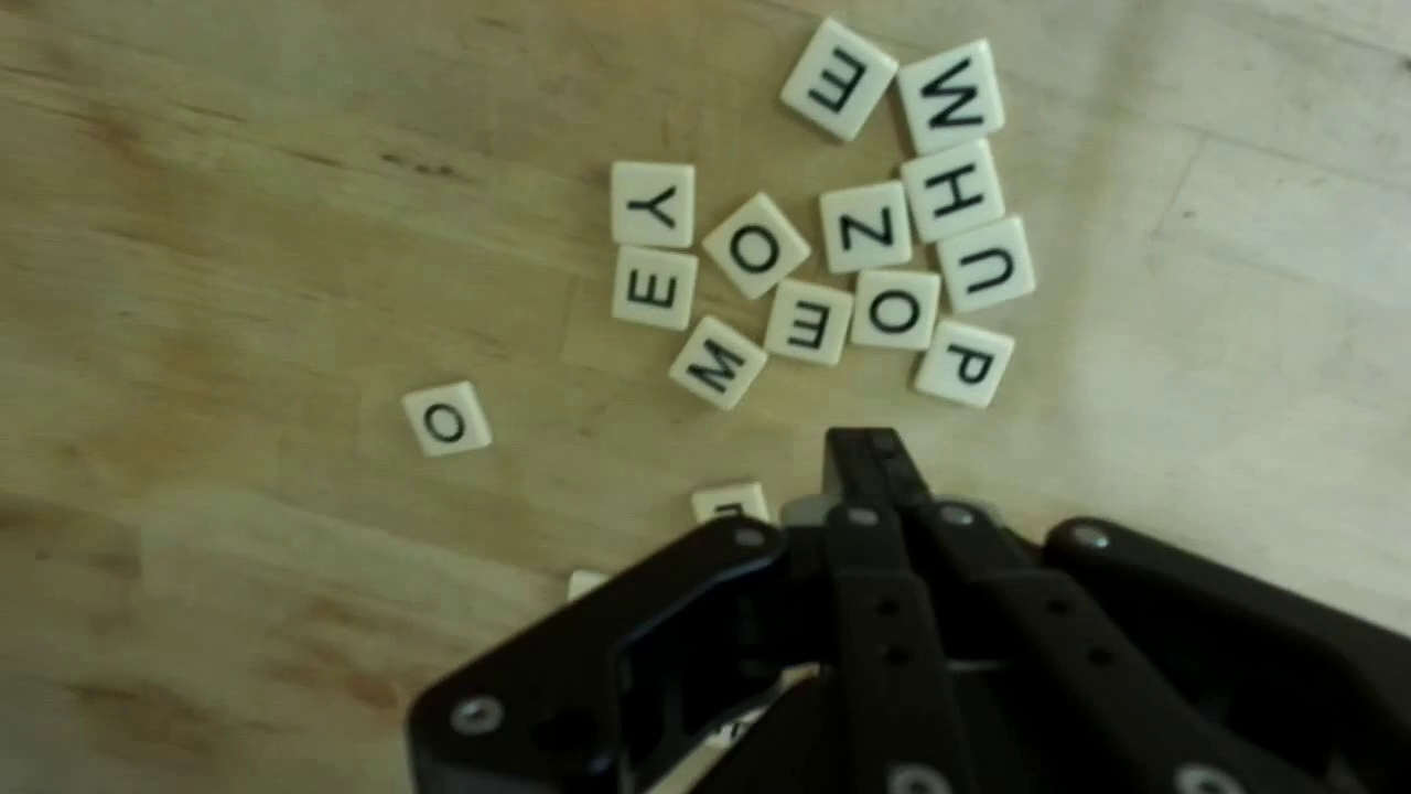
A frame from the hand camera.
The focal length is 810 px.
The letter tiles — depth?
The camera is 18.2 cm from the letter tiles.
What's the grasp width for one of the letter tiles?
I'd estimate 1.9 cm.
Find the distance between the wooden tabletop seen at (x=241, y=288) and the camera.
Around 20.9 cm.
